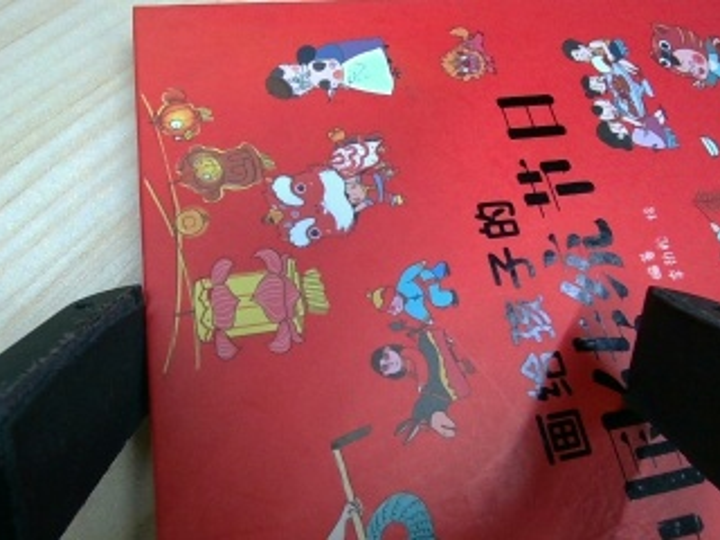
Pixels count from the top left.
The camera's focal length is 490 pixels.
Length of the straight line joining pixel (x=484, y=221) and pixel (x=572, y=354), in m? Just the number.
0.029
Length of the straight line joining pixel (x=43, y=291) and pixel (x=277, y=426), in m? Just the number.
0.060
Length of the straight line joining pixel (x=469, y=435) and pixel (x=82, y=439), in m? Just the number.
0.058
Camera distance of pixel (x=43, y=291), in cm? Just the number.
9.9
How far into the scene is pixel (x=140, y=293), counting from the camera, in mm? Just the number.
83
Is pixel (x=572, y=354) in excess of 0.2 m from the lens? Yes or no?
no
